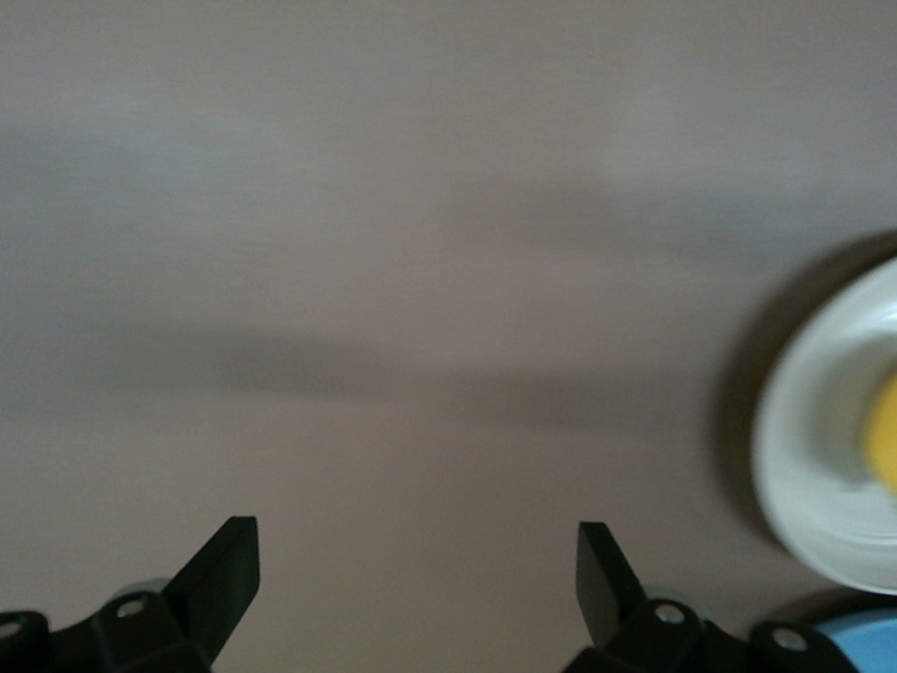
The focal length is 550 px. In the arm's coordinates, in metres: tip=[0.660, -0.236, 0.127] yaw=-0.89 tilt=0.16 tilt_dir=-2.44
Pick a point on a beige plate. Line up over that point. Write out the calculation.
Beige plate: pixel (805, 461)
Going straight down, the gripper lands at: (432, 399)
Gap right in the image ≈ 0.197 m
Gap up in the image ≈ -0.033 m
Image right, in the arm's axes = (cos(yaw), sin(yaw)) = (cos(-0.89), sin(-0.89)) = (0.629, -0.777)
Image up, in the arm's axes = (-sin(yaw), cos(yaw)) = (0.777, 0.629)
Move = gap right × image right + gap up × image up = 0.197 × (0.629, -0.777) + (-0.033) × (0.777, 0.629) = (0.098, -0.174) m
Target = tip + move = (0.660, -0.236) + (0.098, -0.174) = (0.758, -0.410) m
Distance to move = √(0.098² + (-0.174)²) = 0.200 m
Lined up before moving (within 0.02 m)? 0.200 ≥ 0.02, so no
